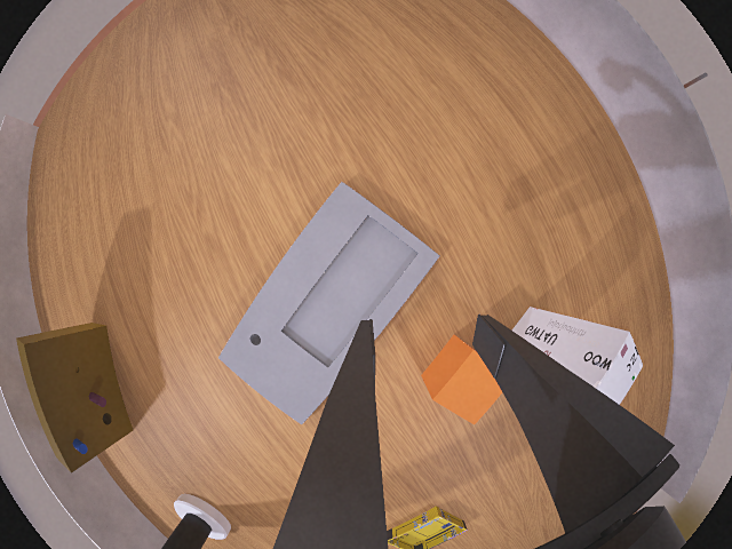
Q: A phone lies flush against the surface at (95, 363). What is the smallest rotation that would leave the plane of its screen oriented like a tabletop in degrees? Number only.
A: 90
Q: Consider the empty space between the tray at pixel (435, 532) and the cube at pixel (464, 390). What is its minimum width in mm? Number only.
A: 151
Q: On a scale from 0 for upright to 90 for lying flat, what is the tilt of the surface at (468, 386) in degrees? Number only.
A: 90
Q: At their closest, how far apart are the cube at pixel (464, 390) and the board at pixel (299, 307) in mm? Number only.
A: 50
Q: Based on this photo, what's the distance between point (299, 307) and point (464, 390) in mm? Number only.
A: 135
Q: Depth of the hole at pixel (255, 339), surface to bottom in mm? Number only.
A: 5
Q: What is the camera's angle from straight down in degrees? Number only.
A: 2
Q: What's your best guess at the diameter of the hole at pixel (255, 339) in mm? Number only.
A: 10
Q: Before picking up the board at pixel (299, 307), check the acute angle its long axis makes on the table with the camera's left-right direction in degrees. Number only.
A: 52
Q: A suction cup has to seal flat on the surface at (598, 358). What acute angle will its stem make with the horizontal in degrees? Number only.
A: 0
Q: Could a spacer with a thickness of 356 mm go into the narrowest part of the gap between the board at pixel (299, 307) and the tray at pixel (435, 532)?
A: No.
